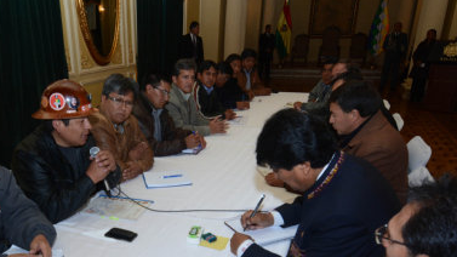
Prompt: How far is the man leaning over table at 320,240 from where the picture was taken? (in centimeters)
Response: 139.5 centimeters

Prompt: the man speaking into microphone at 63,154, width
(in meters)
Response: 0.436 meters

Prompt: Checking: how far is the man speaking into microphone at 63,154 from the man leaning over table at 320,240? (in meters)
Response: 1.237 meters

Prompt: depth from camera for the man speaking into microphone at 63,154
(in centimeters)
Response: 201.7 centimeters

